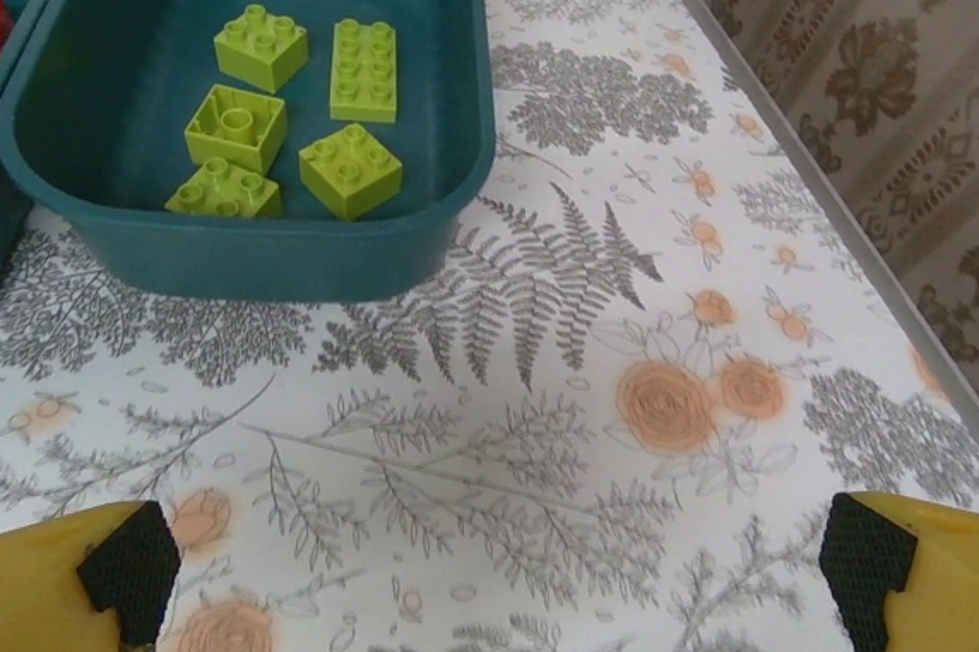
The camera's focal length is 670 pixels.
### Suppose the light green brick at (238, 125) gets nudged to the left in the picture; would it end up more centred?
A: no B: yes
A

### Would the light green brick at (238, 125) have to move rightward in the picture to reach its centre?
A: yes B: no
A

